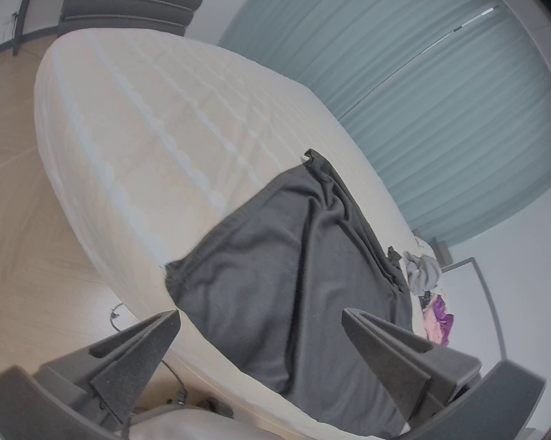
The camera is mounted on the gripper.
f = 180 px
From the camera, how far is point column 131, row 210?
About 0.120 meters.
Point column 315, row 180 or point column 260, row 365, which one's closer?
Point column 260, row 365.
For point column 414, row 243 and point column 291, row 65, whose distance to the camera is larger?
Point column 291, row 65.
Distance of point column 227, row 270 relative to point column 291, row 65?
About 1.933 meters.
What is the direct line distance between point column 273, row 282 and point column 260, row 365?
About 0.080 meters.
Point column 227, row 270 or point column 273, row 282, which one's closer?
Point column 227, row 270.
